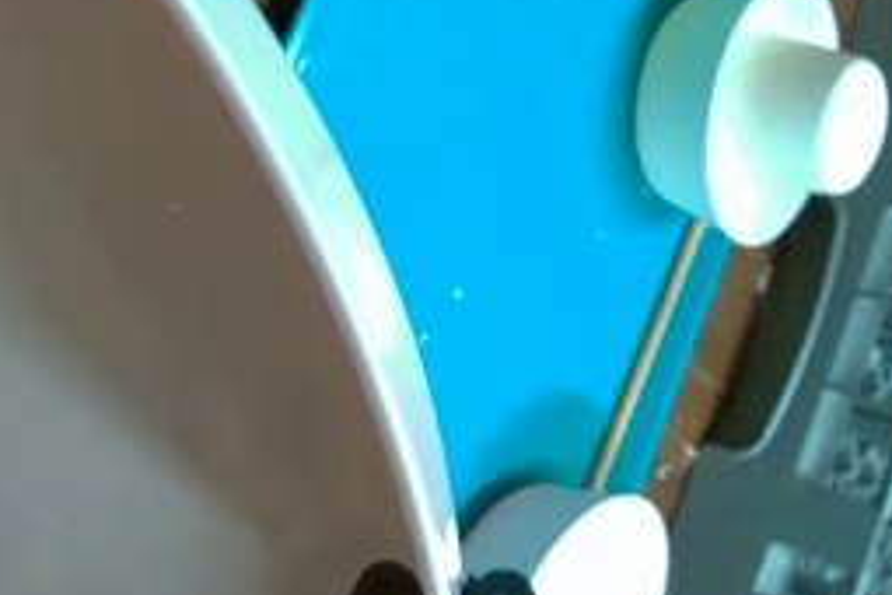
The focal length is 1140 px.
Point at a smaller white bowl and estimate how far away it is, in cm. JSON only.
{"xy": [764, 106], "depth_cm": 47.2}
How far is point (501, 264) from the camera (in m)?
0.456
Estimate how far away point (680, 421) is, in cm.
60.6
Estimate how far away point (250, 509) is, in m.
0.113
